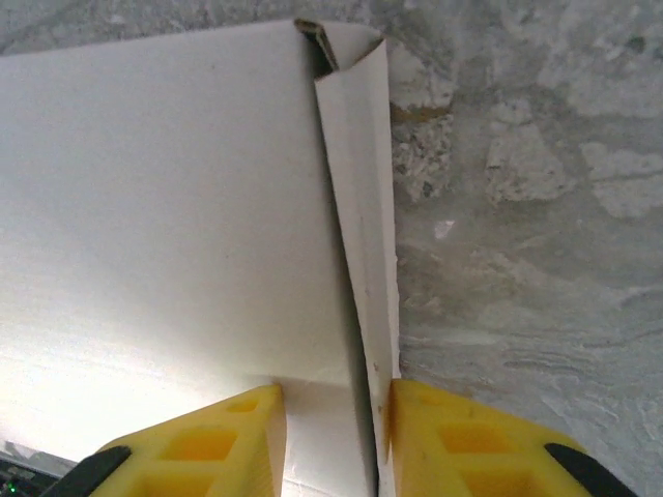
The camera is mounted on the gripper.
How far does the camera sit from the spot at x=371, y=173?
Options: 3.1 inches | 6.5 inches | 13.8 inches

3.1 inches

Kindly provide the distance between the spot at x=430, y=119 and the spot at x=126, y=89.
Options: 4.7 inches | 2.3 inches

2.3 inches

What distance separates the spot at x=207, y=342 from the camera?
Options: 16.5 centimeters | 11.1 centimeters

11.1 centimeters

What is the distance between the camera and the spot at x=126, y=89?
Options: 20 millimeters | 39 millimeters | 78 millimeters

78 millimeters

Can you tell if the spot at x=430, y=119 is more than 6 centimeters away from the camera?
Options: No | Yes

Yes

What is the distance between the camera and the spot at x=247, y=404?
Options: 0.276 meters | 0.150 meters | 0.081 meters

0.081 meters

